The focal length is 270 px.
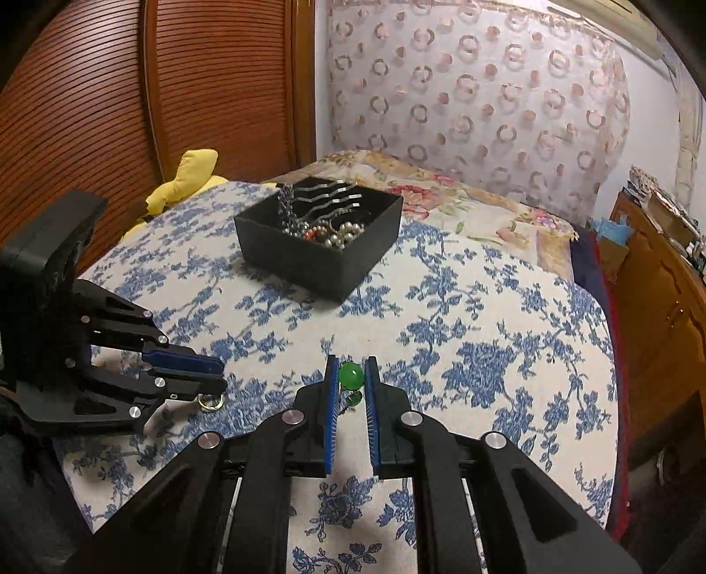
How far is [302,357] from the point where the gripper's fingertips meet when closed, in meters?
0.081

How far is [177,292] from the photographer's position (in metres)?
0.249

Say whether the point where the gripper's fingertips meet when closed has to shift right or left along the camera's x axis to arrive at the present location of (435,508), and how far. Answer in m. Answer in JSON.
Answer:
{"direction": "right", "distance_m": 0.018}

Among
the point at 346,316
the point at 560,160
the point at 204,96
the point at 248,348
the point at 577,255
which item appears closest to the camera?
the point at 248,348

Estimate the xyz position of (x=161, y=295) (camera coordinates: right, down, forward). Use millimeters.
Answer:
(-209, -3, 246)

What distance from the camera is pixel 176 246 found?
12.38 inches

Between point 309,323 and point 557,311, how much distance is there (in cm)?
25.8

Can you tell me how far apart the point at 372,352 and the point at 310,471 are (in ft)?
0.461

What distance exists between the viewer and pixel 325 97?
182.3 centimetres

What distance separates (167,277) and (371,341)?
9.73 inches

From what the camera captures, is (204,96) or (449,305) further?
(204,96)

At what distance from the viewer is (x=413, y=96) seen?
5.065 ft

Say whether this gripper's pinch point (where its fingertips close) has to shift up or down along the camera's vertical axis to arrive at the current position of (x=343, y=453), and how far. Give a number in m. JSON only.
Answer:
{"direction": "down", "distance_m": 0.059}

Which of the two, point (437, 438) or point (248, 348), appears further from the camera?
point (248, 348)

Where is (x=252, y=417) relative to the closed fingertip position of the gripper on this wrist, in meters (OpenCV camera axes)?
(-0.069, 0.045, 0.034)

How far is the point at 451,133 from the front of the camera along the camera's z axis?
161.0cm

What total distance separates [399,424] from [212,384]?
13.6cm

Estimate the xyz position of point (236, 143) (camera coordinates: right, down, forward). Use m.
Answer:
(-0.484, -0.648, 0.931)

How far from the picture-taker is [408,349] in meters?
0.205

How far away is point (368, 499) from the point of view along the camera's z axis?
0.418 ft

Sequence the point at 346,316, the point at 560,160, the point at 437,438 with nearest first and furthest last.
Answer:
the point at 437,438, the point at 346,316, the point at 560,160

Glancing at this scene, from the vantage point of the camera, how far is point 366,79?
159.1 centimetres

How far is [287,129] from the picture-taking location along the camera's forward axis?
45.17 inches

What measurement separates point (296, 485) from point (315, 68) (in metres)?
2.491

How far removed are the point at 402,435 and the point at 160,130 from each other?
1034mm

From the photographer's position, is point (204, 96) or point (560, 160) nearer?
point (204, 96)

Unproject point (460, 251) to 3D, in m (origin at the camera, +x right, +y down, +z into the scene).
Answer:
(0.128, -0.055, 0.302)
